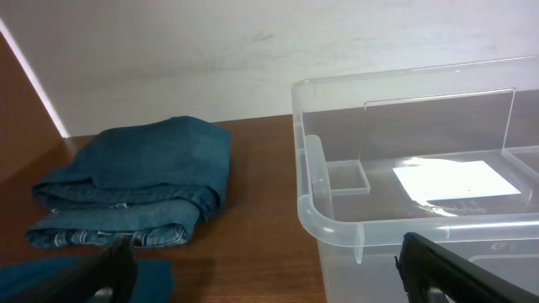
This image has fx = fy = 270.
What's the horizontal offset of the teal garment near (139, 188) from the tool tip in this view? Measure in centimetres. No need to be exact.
17cm left
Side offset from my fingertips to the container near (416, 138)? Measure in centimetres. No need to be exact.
21cm right
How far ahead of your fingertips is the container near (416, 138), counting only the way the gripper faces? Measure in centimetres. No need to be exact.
30cm
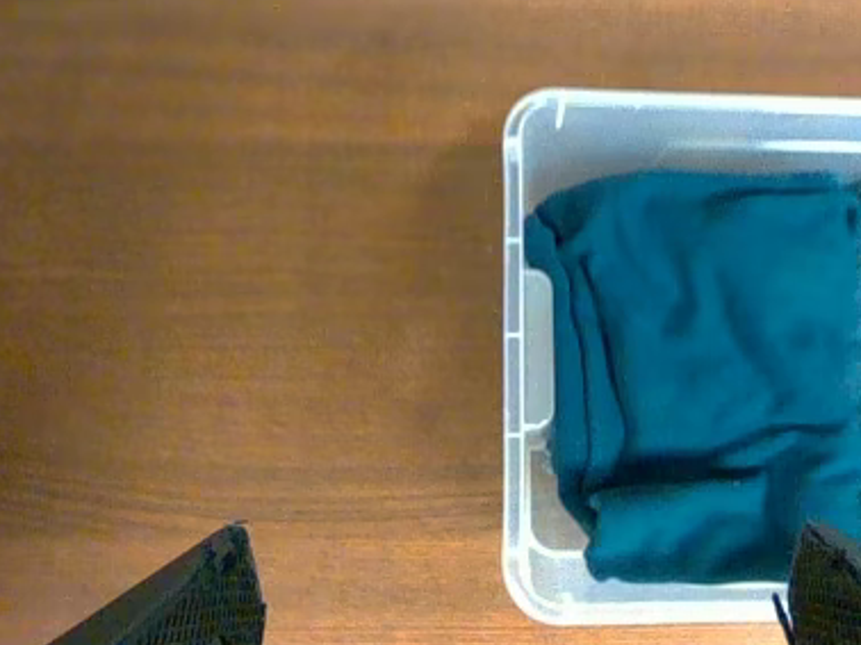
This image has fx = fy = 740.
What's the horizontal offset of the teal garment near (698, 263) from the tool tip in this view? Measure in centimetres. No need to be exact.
10cm right
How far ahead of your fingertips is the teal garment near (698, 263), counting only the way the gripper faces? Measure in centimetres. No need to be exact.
33cm
